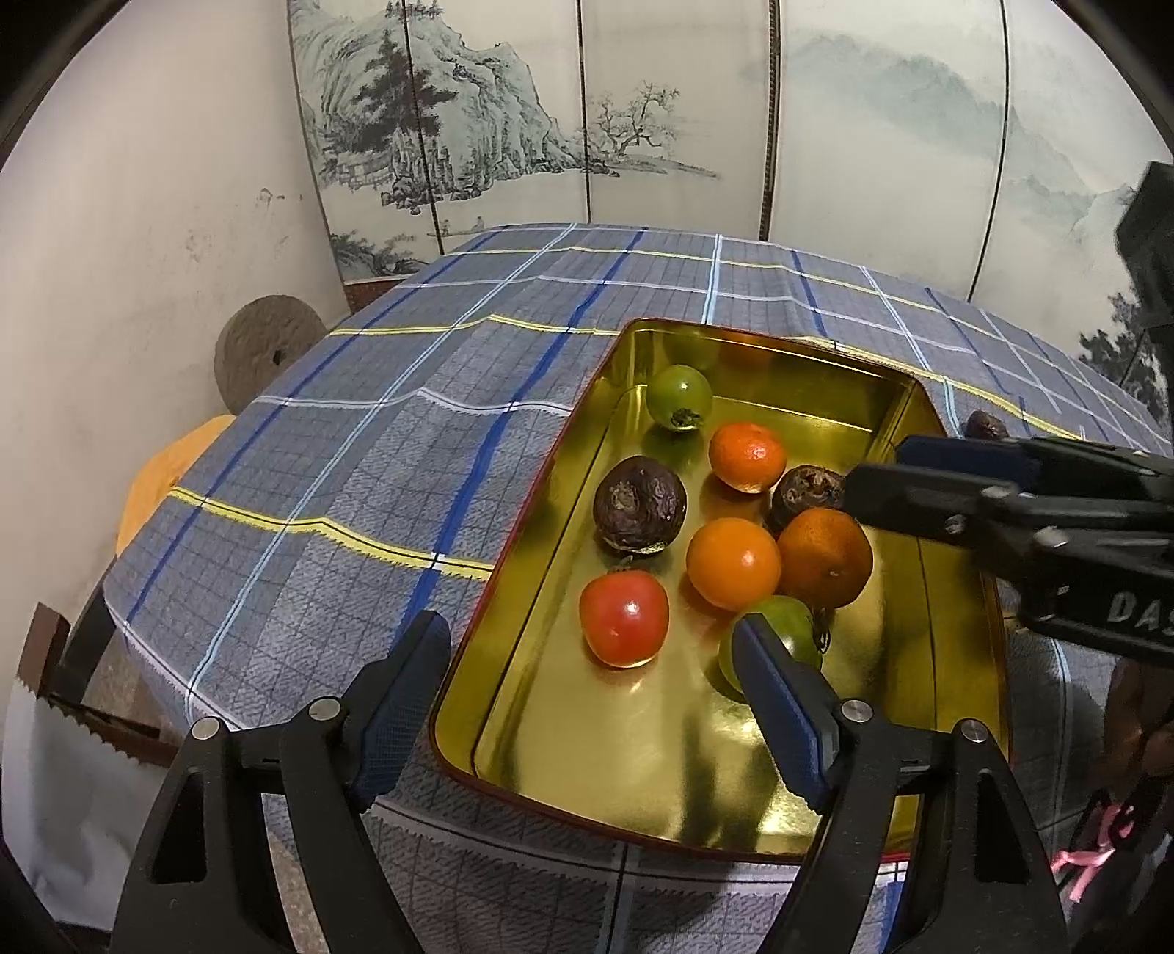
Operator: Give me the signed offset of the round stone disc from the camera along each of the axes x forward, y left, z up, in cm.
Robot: (114.8, 106.2, 47.1)
